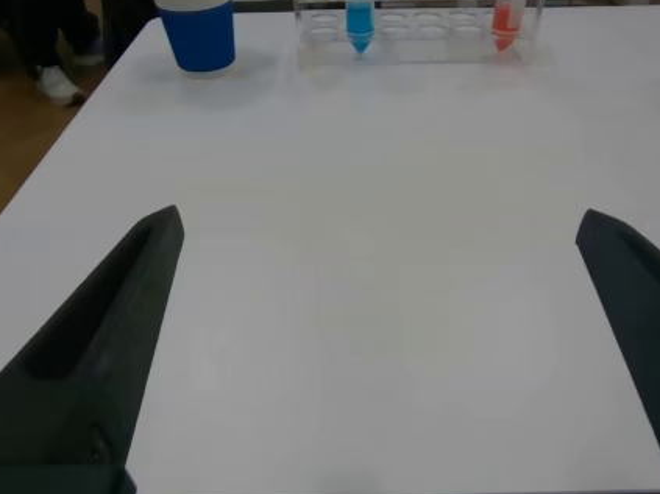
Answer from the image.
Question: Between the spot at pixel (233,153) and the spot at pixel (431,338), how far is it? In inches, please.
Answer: ~9in

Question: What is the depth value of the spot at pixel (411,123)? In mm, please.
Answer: ~428mm

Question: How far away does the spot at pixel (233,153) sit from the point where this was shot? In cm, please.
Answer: ~40cm

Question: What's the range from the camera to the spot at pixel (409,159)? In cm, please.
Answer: ~39cm

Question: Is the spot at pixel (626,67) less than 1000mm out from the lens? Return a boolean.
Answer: true

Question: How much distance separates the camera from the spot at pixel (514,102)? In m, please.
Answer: ~0.45m

